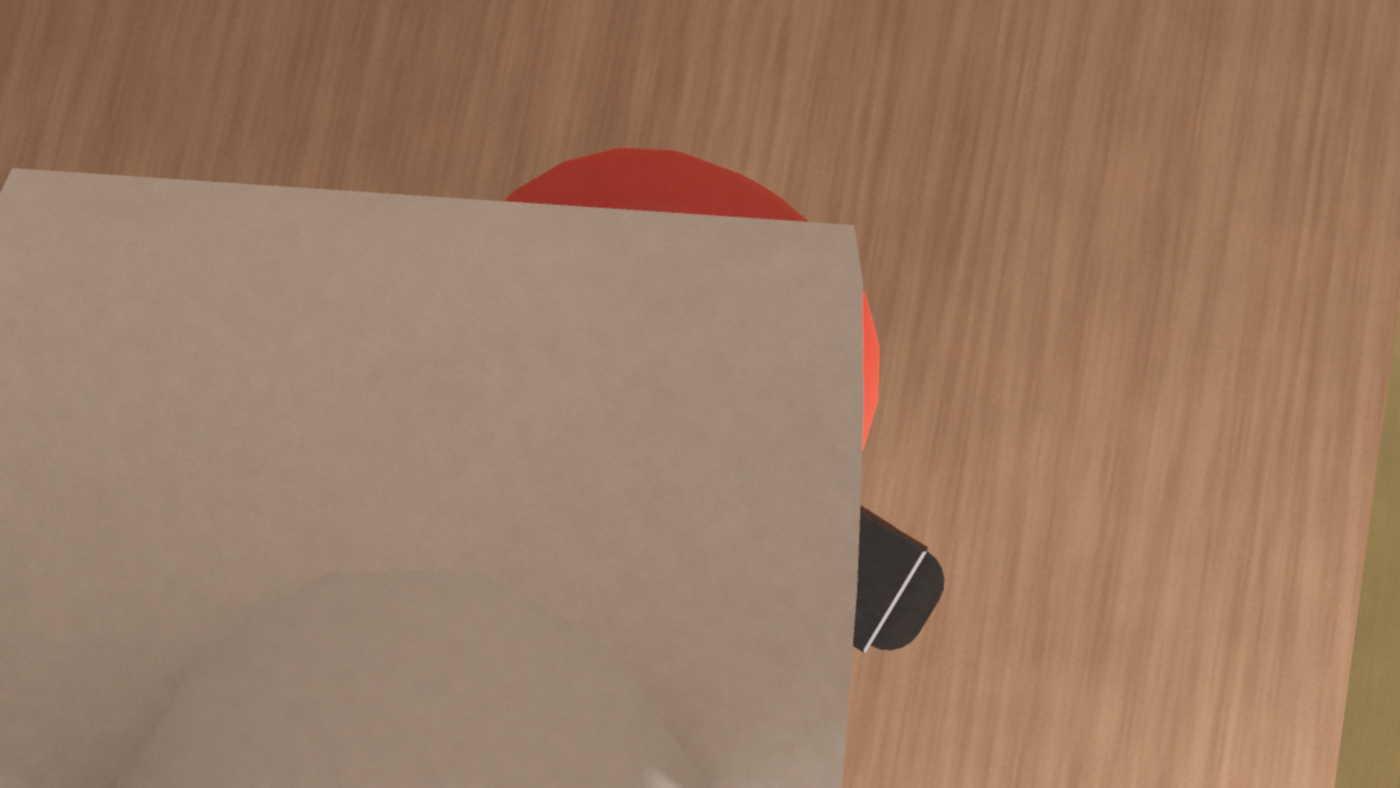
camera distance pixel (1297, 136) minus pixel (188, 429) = 64.0 centimetres
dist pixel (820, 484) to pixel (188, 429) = 7.3 centimetres
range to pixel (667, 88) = 110.9 centimetres
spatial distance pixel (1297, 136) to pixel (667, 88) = 17.0 centimetres
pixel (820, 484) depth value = 47.8 centimetres
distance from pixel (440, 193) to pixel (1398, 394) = 97.9 centimetres
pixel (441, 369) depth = 48.0 centimetres
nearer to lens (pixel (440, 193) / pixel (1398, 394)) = Pixel (440, 193)
